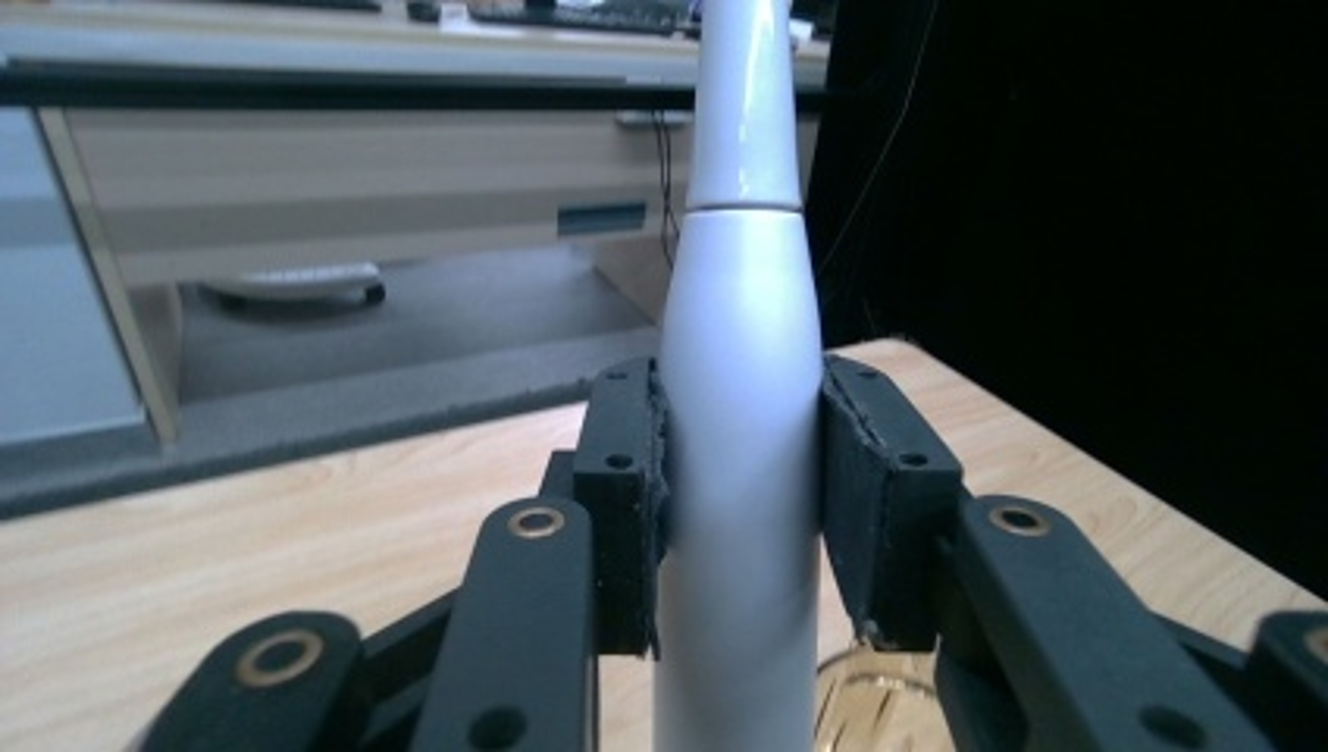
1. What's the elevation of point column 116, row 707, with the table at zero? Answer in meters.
It's 0.000 m up.
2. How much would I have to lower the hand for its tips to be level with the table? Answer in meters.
I'd estimate 0.216 m.
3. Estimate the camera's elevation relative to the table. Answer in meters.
The camera is at 0.280 m.
